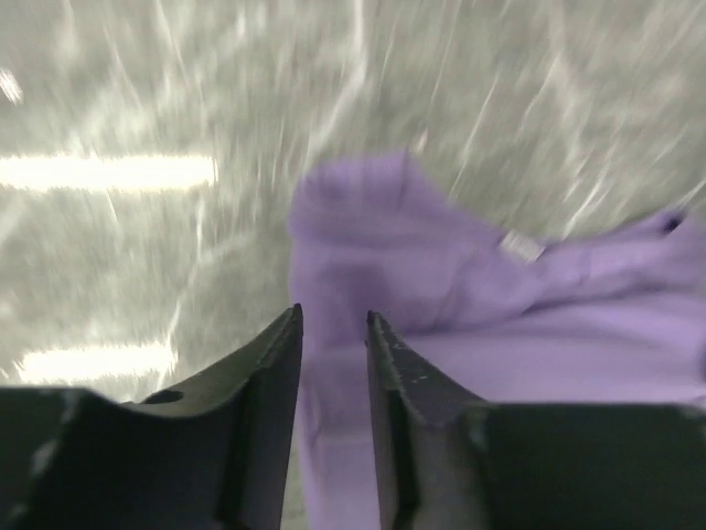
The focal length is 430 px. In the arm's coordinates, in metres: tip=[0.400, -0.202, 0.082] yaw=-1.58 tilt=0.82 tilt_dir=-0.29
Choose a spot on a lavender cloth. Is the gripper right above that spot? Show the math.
Lavender cloth: at (599, 320)
Where the gripper would land: (305, 292)
Offset right in the image ≈ 0.145 m
Offset up in the image ≈ -0.016 m
Image right, in the arm's axes = (cos(yaw), sin(yaw)) = (cos(-1.58), sin(-1.58)) = (-0.009, -1.000)
Image up, in the arm's axes = (-sin(yaw), cos(yaw)) = (1.000, -0.009)
Move = offset right * image right + offset up * image up = 0.145 * (-0.009, -1.000) + (-0.016) * (1.000, -0.009) = (-0.017, -0.145) m
New position = tip + move = (0.400, -0.202) + (-0.017, -0.145) = (0.383, -0.347) m
Distance to move = sqrt((-0.017)^2 + (-0.145)^2) = 0.146 m
Lined up (within 0.02 m)? 0.146 >= 0.02, so no
